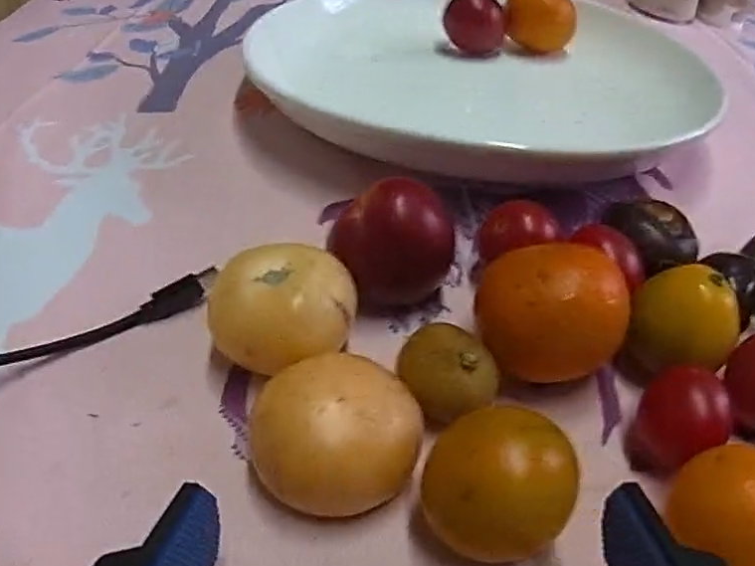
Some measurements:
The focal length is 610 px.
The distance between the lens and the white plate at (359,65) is 324 millimetres.
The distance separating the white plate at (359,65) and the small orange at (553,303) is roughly 229 millimetres.
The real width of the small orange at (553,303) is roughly 44 millimetres.
